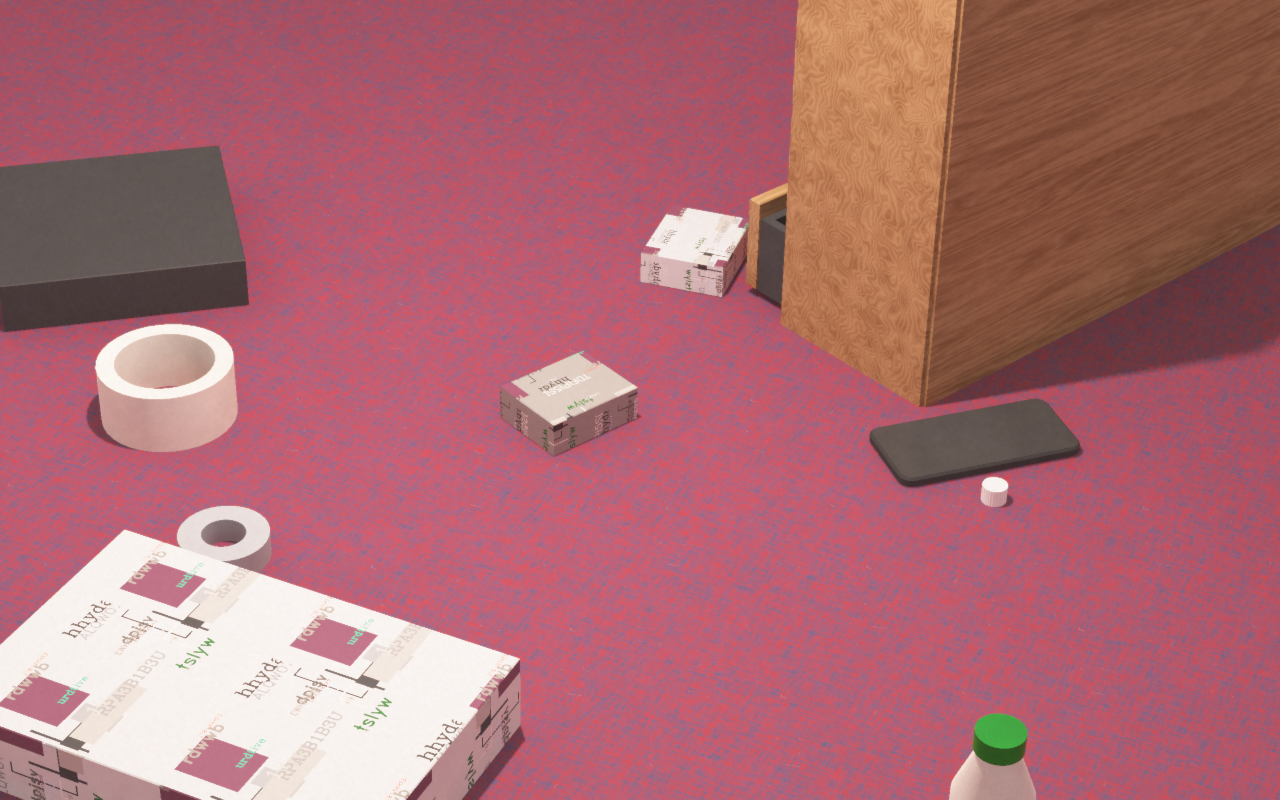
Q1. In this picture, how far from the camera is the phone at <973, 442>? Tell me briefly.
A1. The camera is 6.5 feet from the phone at <973, 442>.

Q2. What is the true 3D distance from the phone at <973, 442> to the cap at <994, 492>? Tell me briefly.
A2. Close to 0.2 feet.

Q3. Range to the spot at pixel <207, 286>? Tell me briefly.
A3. Close to 7.0 feet.

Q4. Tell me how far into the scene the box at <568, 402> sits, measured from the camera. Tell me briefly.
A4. Roughly 6.5 feet from the viewpoint.

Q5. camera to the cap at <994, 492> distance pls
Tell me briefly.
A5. The camera is 6.3 feet from the cap at <994, 492>.

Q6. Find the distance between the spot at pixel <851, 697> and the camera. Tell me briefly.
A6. The spot at pixel <851, 697> sits about 5.7 feet away.

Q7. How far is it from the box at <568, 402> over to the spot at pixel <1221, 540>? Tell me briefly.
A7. Roughly 1.6 feet in a straight line.

